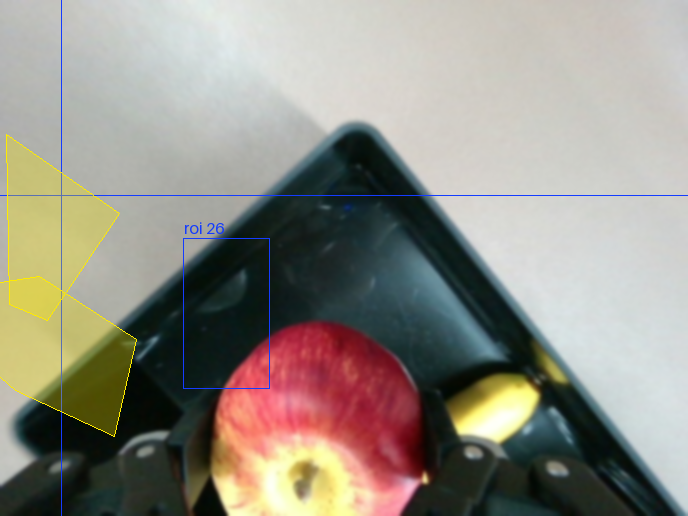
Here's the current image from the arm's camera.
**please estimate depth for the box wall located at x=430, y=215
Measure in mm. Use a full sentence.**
In camera coordinates, the box wall located at x=430, y=215 has a depth of 209 millimetres.

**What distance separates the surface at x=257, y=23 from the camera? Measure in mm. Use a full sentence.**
The surface at x=257, y=23 lies at roughly 273 millimetres from the camera.

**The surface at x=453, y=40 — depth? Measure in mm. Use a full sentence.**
Looking through the camera, the surface at x=453, y=40 is about 272 millimetres away.

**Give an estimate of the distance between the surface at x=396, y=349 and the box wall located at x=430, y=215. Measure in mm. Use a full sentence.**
A string stretched from the surface at x=396, y=349 to the box wall located at x=430, y=215 would measure 133 millimetres.

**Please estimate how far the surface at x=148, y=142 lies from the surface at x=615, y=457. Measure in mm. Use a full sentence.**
From the surface at x=148, y=142 to the surface at x=615, y=457 it is 369 millimetres.

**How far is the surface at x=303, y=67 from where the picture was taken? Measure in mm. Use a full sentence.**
Relative to the camera, the surface at x=303, y=67 sits at a depth of 277 millimetres.

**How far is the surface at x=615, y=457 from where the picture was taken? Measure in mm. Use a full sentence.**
The surface at x=615, y=457 has a depth from the camera of 257 millimetres.

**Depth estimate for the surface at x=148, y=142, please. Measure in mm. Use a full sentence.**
Relative to the camera, the surface at x=148, y=142 sits at a depth of 288 millimetres.

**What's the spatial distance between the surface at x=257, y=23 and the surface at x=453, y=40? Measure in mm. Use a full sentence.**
The surface at x=257, y=23 and the surface at x=453, y=40 sit about 129 millimetres from each other.

